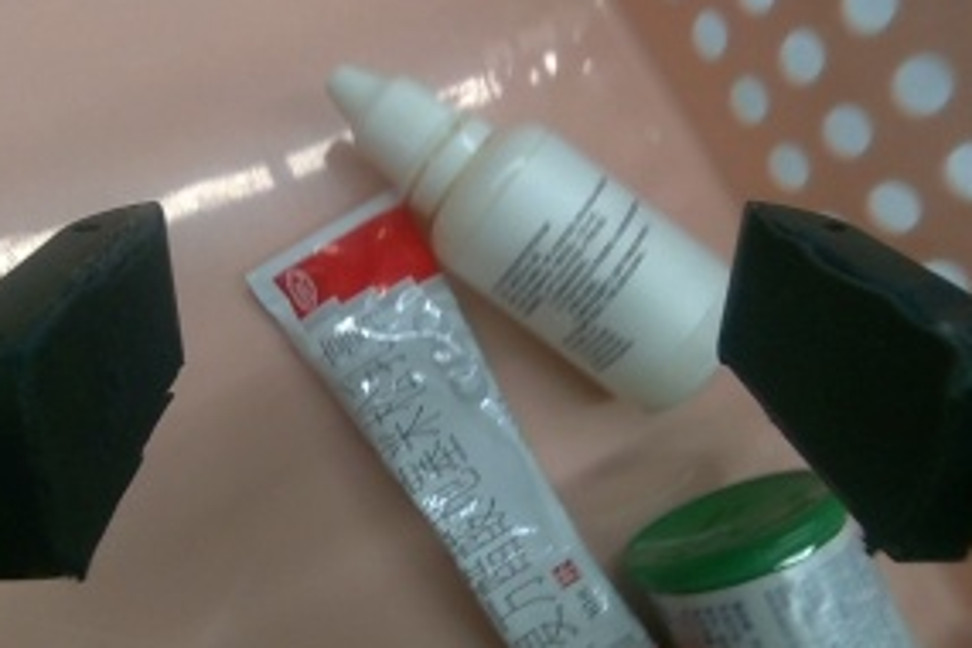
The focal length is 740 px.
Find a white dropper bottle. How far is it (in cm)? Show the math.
Pixel: (543, 247)
Endpoints: (336, 77), (714, 362)
Size in pixels = √((714 - 336)² + (362 - 77)²) = 473 px
Actual size ≈ 8.2 cm
Depth = focal length · actual size / size in pixels = 740 · 8.2 / 473 = 12.8 cm
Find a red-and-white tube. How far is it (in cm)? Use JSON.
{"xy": [441, 434], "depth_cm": 12.7}
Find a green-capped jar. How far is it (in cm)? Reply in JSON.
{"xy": [752, 554], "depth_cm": 10.9}
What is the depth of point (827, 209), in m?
0.14
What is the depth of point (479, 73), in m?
0.16
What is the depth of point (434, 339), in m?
0.13
